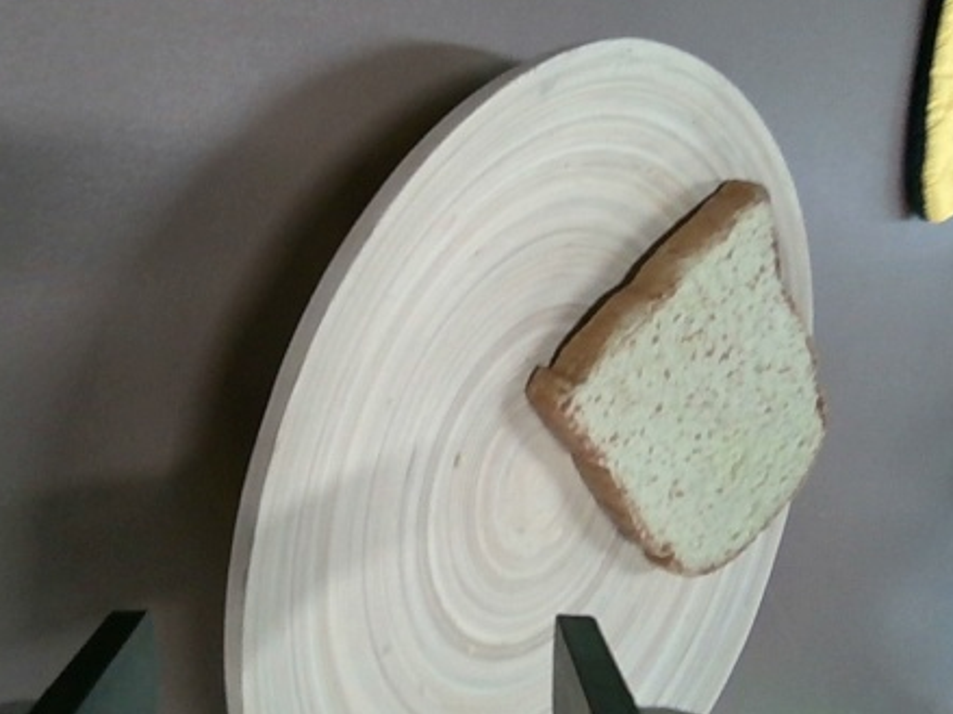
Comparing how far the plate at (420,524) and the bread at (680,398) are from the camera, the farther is the bread.
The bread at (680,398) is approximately 11.0 centimeters in width.
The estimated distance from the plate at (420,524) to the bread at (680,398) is 11.7 centimeters.
